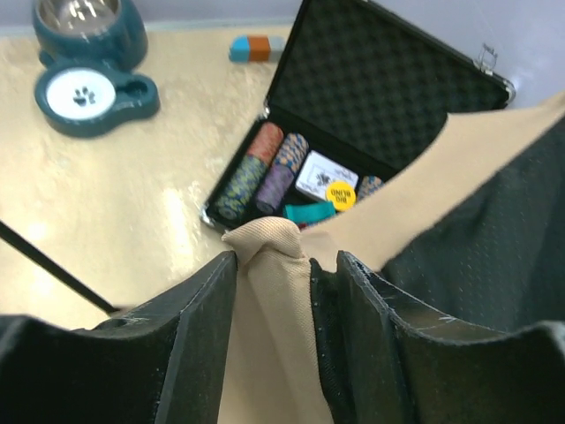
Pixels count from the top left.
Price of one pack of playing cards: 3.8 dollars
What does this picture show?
It shows a gripper holding up tan and black fabric in front of an open poker chip case on a light wooden surface.
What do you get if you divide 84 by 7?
12
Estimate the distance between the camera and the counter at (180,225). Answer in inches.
19.9 inches
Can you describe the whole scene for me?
A dark gripper is pinching a piece of tan and black fabric above a light wooden surface. Behind it is an open black case holding stacks of poker chips and round dealer buttons. A teal object with a round white dial, probably a kitchen scale, stands at the upper left, and a small blue and orange item lies near the wall.
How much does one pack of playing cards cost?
One pack of playing cards costs 3.8 dollars.
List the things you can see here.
Gripper fingers, tan and black fabric, open poker chip case, chips, teal object with a dial, small blue and orange item, thin dark rod, light wooden surface
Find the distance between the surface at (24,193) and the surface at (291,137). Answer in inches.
15.2 inches
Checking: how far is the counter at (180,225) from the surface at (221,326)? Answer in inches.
16.5 inches
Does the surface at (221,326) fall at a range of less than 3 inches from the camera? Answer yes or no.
no
